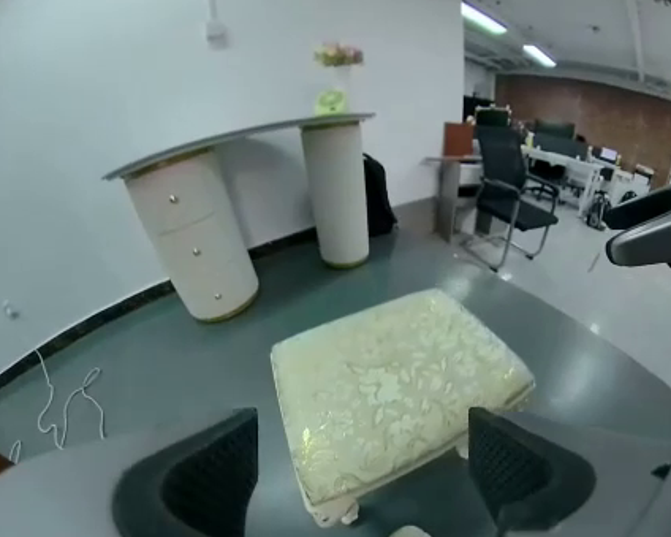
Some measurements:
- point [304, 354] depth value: 35.6 centimetres
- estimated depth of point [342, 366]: 33.4 centimetres
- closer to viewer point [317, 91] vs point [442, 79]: Point [317, 91]
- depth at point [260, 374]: 79.1 centimetres
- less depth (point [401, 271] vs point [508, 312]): Point [508, 312]
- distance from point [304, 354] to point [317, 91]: 148.2 centimetres
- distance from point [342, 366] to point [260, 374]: 58.5 centimetres
